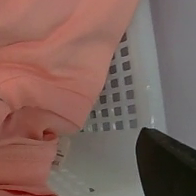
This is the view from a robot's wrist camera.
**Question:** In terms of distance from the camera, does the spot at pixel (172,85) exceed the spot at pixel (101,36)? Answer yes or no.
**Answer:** yes

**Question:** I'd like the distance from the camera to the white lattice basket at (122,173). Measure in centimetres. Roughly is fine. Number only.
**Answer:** 30

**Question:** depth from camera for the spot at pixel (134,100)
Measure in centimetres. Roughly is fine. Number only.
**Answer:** 30

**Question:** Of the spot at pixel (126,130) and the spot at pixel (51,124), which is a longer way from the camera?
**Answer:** spot at pixel (126,130)

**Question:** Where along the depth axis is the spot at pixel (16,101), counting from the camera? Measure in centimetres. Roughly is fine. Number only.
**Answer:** 25

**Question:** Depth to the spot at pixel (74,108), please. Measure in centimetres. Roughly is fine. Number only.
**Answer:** 27

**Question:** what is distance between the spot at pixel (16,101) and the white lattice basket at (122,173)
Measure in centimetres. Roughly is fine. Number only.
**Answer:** 10

